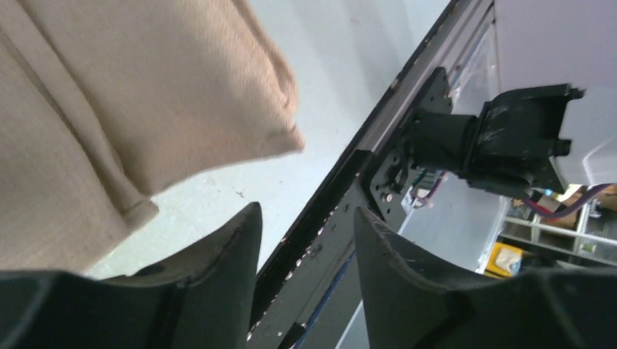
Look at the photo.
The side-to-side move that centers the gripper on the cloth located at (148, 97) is 3.1 inches left.
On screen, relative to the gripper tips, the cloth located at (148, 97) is higher.
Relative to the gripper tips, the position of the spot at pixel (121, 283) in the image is lower.
